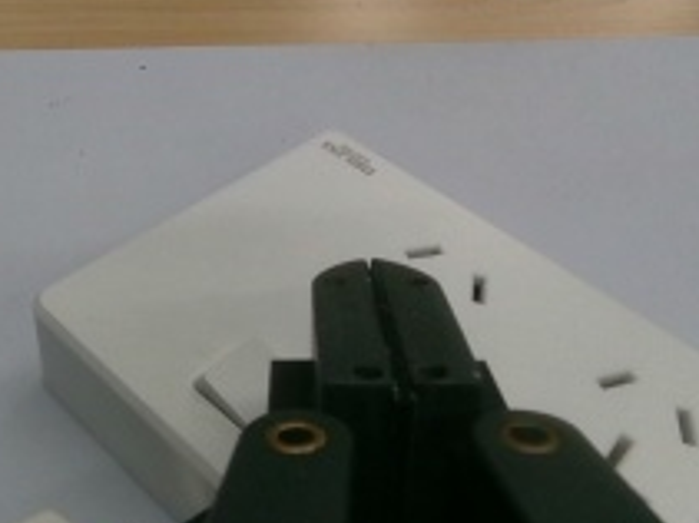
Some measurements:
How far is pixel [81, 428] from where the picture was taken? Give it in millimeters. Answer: 134 millimeters
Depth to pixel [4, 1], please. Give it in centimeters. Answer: 28.3 centimeters
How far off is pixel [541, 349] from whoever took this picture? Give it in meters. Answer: 0.137 meters
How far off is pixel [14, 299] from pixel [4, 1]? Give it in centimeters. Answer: 18.4 centimeters
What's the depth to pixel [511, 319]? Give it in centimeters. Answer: 14.2 centimeters
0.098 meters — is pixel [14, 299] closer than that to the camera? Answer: no
